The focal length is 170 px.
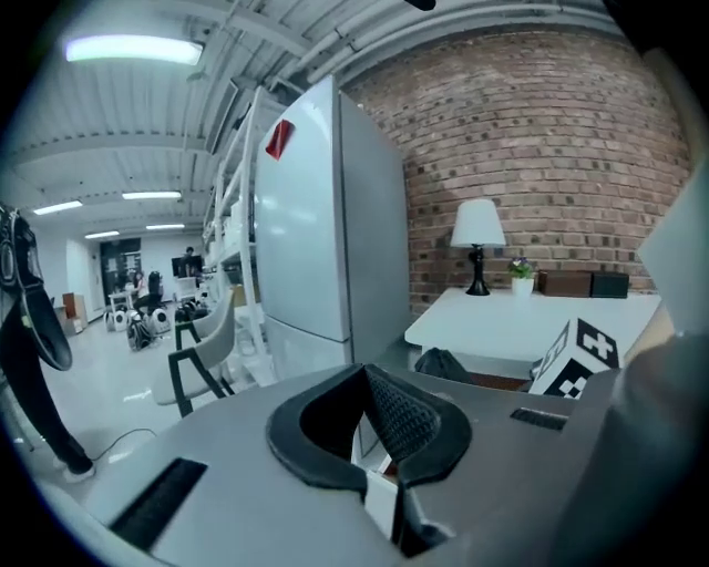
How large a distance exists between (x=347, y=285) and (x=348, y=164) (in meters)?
0.35

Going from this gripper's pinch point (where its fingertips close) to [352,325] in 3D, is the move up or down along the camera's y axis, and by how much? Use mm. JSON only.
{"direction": "down", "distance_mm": 67}

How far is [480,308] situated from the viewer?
16.69 inches

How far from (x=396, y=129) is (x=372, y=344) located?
3.839 ft

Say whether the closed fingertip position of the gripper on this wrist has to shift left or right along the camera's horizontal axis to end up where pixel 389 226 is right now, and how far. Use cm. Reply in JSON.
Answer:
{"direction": "right", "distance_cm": 11.6}

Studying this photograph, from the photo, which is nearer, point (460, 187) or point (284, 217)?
point (284, 217)

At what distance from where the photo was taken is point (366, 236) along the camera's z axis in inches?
19.79

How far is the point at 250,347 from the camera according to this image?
1.13 meters

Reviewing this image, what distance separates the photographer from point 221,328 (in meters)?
0.57

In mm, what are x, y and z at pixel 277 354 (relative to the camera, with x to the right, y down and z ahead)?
(-367, 330, 687)

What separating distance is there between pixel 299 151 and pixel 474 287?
2.570 ft

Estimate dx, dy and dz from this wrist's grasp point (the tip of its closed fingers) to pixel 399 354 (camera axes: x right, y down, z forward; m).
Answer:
(0.198, 0.305, 0.670)

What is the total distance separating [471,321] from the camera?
0.35 m

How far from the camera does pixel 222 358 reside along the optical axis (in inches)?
21.46

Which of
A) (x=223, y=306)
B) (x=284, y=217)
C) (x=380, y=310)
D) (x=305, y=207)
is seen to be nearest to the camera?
(x=305, y=207)

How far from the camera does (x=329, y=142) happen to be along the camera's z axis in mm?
358

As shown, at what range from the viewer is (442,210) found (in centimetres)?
73.3

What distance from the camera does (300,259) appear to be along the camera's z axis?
0.48 meters

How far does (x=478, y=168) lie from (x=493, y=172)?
0.07 meters

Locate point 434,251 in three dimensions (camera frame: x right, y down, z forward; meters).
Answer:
(0.388, -0.157, 0.792)

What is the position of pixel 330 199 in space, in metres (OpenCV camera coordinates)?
(-0.067, -0.204, 0.383)

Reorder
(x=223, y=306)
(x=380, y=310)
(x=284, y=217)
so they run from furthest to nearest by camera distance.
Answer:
(x=223, y=306), (x=380, y=310), (x=284, y=217)

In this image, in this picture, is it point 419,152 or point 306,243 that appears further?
point 419,152

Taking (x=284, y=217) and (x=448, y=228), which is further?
(x=448, y=228)

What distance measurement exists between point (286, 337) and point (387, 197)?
672 millimetres

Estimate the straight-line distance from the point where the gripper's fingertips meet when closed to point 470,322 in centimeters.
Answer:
34.4

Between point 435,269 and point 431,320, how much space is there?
49.8 centimetres
